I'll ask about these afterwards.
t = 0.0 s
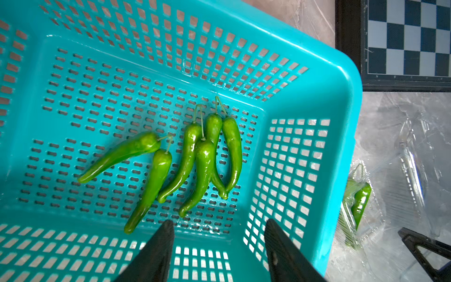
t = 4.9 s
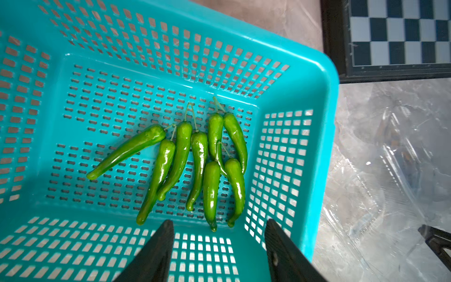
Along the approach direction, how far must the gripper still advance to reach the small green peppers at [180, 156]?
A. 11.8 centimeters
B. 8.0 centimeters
A

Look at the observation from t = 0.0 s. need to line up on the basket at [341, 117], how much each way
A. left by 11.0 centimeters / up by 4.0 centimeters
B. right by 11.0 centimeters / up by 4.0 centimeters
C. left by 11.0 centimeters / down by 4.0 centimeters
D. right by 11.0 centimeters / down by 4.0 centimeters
B

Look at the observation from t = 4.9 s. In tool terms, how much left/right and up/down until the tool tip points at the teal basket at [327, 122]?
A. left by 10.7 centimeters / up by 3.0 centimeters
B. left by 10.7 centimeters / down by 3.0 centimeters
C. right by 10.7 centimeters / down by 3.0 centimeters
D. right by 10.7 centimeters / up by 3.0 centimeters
D

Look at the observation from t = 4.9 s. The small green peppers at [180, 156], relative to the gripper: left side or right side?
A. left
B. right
A

